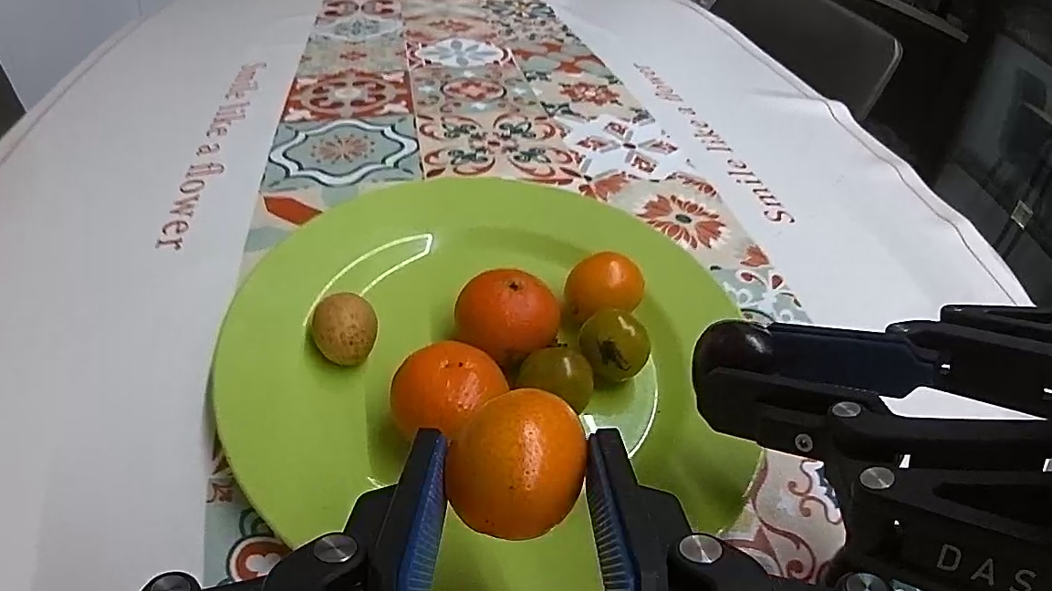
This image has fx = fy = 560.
In terms of width, is the small tan fruit at [343, 327] larger than 0.07 m? (Y/N)
N
In the wrist camera's frame, what's the left/right, up/down and forward/back translation from the green plate at [305, 394] to the small tan fruit at [343, 327]? I need it in metres. Count right and up and forward as positive.
(+0.013, +0.024, +0.008)
